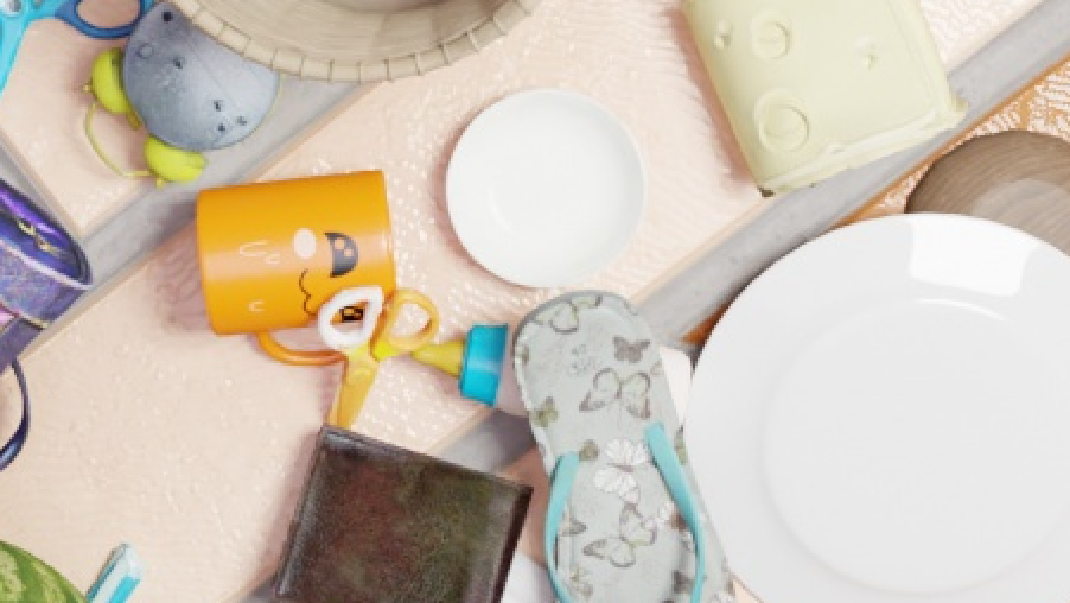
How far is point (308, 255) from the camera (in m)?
1.10
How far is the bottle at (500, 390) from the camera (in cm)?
114.2
